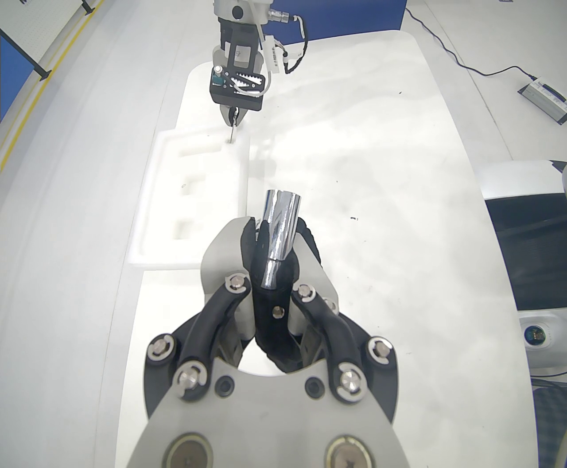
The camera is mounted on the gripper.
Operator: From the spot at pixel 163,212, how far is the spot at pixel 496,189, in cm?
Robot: Roughly 87 cm.
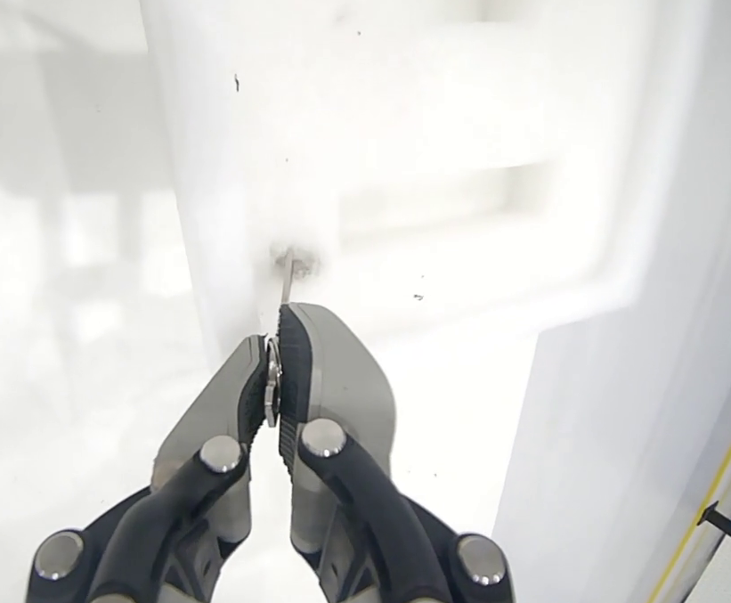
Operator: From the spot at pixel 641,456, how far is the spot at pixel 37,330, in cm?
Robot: Roughly 231 cm.
